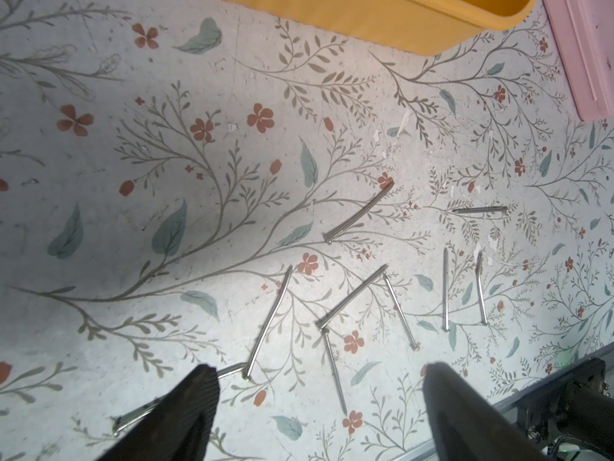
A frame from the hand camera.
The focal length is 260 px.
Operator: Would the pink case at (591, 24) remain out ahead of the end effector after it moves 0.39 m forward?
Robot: no
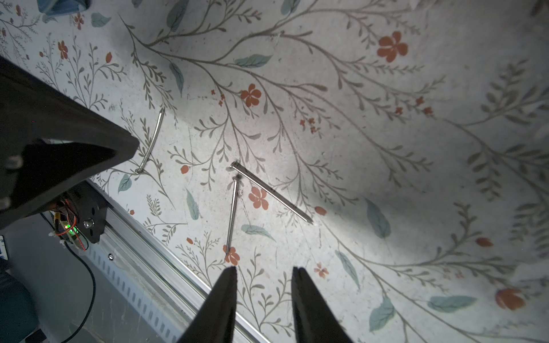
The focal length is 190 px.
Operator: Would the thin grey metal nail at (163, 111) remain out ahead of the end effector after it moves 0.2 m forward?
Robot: no
